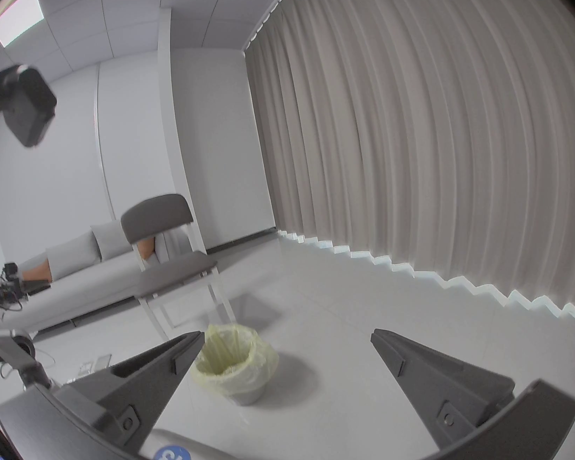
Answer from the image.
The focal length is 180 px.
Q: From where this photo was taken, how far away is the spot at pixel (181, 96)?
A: 6.0 feet
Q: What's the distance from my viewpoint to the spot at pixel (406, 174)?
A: 3.4 feet
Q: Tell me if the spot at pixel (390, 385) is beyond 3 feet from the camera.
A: No
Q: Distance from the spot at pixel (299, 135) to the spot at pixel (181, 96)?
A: 5.4 feet
